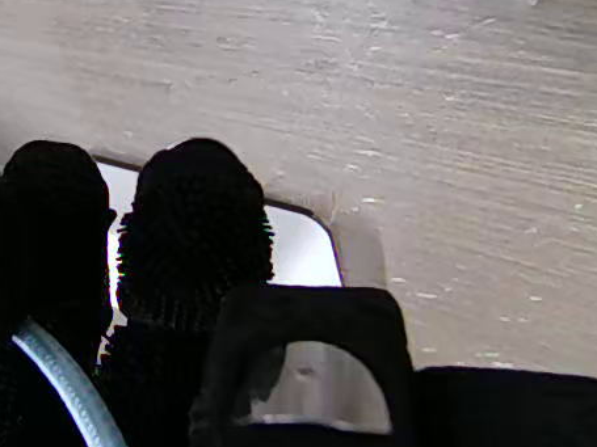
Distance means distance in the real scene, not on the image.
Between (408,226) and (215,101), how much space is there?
6.2 centimetres

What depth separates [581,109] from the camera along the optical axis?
15.1 cm

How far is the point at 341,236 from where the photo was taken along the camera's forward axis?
0.709 ft

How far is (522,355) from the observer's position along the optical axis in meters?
0.21

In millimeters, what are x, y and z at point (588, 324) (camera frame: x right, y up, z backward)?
(67, -24, -189)

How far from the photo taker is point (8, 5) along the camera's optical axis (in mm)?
220

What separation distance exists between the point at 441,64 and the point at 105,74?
109mm

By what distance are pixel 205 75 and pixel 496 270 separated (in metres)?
0.09

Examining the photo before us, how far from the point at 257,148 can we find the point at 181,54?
0.04 meters

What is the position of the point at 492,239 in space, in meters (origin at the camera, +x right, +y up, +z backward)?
(0.045, -0.004, -0.186)

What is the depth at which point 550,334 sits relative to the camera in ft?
0.65

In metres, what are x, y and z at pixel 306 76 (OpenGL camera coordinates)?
(0.001, 0.036, -0.179)

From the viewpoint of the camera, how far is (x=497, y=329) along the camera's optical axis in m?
0.21

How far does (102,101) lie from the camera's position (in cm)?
23.0

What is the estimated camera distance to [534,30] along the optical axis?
0.14m

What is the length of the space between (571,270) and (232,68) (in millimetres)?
94

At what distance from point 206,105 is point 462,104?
7.4 cm

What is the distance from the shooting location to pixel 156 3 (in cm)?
18.6
